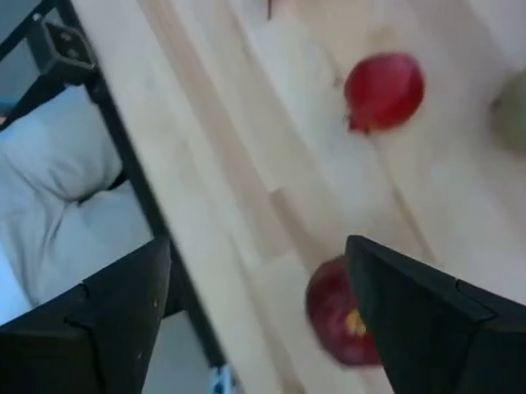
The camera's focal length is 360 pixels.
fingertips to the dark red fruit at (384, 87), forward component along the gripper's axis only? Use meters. 0.121 meters
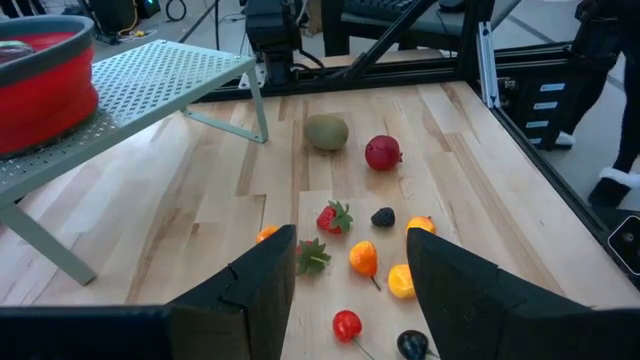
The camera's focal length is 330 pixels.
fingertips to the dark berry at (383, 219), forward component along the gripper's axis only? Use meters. 0.232 meters
